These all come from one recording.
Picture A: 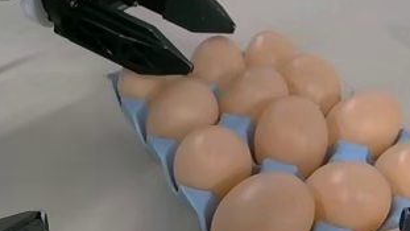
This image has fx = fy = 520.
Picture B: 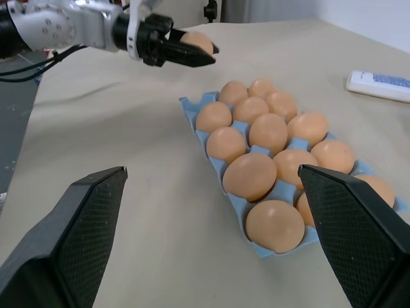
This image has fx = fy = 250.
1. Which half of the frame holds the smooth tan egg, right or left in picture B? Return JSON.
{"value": "right"}
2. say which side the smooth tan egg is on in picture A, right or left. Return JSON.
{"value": "right"}
